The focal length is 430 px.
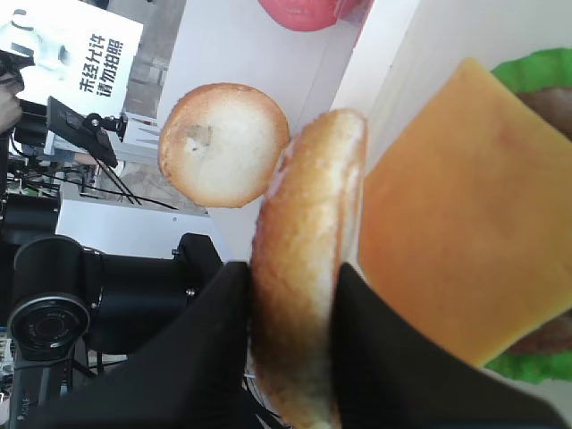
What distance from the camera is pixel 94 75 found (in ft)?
9.897

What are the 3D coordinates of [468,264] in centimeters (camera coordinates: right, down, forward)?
(5.9, 2.1, 14.4)

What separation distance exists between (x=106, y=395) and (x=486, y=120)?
0.447 ft

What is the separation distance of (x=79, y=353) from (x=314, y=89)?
0.376 m

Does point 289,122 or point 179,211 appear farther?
point 179,211

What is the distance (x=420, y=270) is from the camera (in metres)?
0.160

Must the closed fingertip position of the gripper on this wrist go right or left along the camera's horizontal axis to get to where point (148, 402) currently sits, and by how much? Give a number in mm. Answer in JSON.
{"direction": "left", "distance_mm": 18}

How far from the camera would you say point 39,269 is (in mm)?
400

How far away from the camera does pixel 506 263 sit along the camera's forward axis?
13.4cm

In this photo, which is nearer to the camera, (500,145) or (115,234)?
(500,145)

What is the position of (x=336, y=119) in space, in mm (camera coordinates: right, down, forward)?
(12, -21, 111)

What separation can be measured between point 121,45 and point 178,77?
2.739 m

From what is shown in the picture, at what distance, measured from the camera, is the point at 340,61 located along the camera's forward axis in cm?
27.5

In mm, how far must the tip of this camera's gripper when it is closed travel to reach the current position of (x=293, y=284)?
23

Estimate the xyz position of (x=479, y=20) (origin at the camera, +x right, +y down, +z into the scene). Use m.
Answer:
(0.092, -0.087, 0.211)

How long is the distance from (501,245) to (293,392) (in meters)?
0.079

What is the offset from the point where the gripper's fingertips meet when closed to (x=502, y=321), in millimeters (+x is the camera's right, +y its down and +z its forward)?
(65, 11, 10)

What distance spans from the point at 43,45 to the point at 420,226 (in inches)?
129.47

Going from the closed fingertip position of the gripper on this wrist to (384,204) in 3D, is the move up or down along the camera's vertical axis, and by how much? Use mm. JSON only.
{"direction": "up", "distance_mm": 24}

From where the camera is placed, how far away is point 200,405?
0.200 ft

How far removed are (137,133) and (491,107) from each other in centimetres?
123.0

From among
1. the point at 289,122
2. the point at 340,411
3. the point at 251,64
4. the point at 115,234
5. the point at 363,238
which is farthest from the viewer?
the point at 115,234

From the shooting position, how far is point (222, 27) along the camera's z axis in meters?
0.518

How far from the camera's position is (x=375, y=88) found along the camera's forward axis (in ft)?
0.865

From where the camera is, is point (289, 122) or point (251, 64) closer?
point (289, 122)

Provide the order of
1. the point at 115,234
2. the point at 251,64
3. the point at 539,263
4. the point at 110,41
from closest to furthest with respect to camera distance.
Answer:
the point at 539,263 < the point at 251,64 < the point at 115,234 < the point at 110,41

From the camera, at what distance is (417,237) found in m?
0.162
